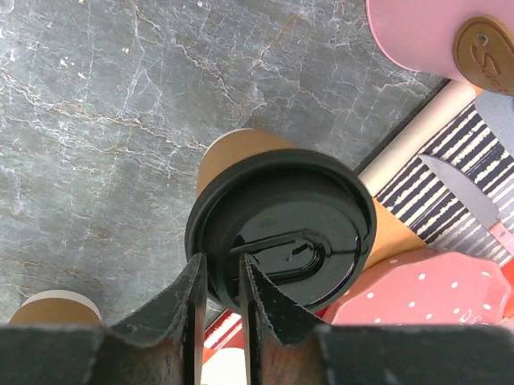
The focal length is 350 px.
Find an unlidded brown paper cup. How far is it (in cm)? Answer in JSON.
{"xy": [52, 307], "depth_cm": 24.5}
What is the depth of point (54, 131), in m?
0.207
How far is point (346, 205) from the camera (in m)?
0.142
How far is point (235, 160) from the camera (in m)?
0.173
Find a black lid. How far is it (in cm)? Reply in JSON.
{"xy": [289, 208], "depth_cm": 13.9}
